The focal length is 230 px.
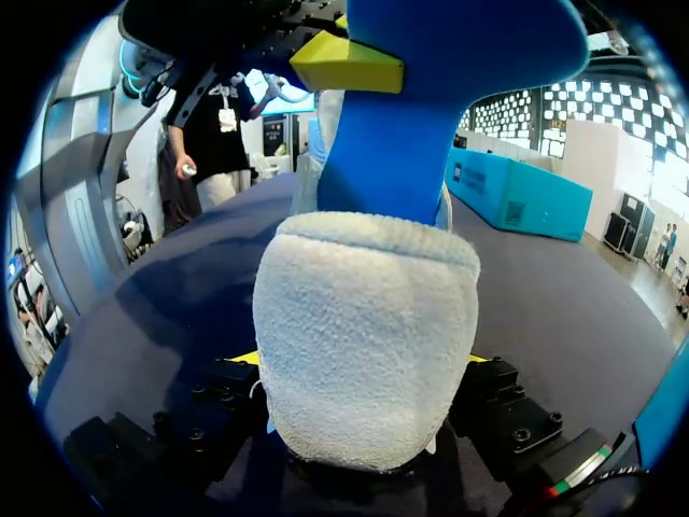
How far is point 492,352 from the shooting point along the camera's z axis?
0.480ft

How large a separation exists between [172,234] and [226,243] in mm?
183

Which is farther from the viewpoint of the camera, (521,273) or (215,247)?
(215,247)

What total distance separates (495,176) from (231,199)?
2.087 ft

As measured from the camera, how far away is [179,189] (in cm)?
188.0

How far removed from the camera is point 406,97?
0.063 metres

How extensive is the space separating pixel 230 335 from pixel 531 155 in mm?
7005

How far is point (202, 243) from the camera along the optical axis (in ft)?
0.983

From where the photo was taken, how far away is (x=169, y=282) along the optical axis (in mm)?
208

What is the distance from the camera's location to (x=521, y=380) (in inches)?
4.69

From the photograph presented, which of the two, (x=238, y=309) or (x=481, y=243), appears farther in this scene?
(x=481, y=243)

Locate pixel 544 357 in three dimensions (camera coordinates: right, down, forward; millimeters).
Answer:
(157, 78, 133)

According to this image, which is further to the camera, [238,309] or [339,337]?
[238,309]

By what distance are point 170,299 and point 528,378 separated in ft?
1.125

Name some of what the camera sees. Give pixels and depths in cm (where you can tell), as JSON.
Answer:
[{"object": "white shoe", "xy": [366, 335], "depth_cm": 4.6}, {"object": "insole", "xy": [404, 139]}]

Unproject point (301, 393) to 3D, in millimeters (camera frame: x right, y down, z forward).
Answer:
(-14, 32, 49)

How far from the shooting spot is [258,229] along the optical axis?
343mm

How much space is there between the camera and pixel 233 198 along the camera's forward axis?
53.8 centimetres
